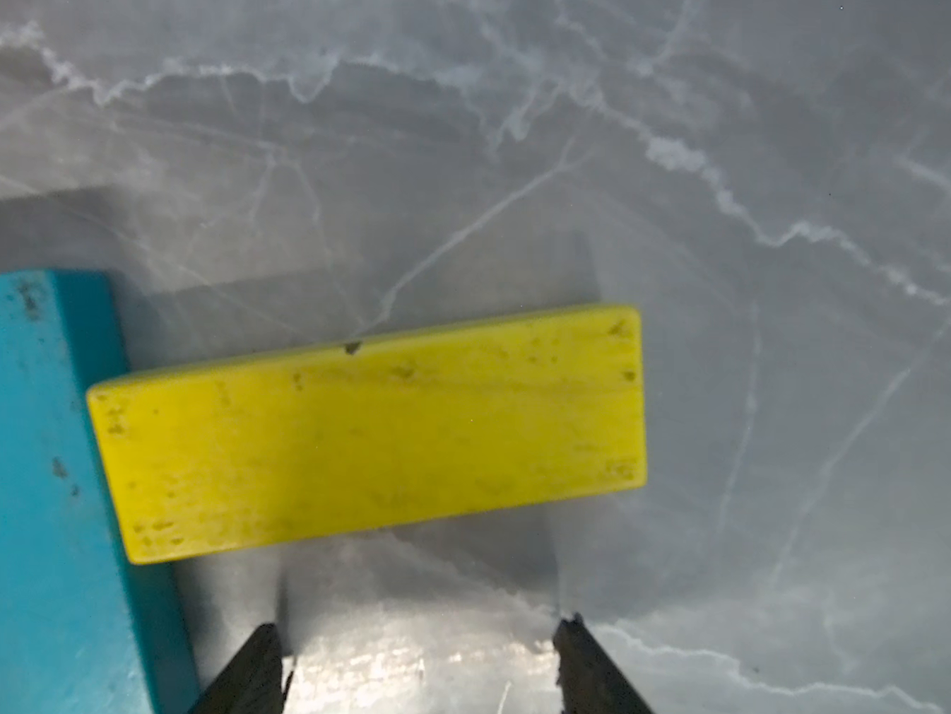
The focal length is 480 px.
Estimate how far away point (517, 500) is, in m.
0.082
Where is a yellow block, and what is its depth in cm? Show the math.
Location: (260, 449)
Edge pixels: (107, 474), (642, 390)
Apparent span = sqrt((642 - 107)^2 + (474 - 390)^2) = 542 px
Physical span: about 9.0 cm
Distance from the camera = focal length * physical span / apparent span = 480 * 9.0 / 542 = 8.0 cm
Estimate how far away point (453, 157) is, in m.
0.086
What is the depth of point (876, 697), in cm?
10.8
